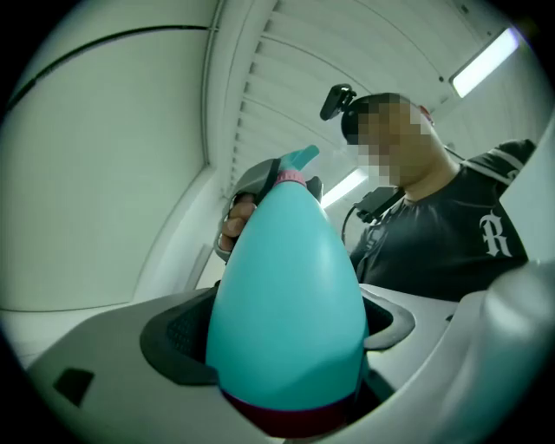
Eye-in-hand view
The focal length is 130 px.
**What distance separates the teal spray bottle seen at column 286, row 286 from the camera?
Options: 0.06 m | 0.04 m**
0.06 m

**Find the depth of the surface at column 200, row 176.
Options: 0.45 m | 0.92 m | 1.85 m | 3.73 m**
1.85 m

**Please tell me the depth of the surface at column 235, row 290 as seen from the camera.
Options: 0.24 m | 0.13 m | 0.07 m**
0.07 m

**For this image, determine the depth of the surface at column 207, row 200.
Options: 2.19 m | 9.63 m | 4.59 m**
2.19 m

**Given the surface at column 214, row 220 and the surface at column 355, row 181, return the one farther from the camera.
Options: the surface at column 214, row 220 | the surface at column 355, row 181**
the surface at column 214, row 220

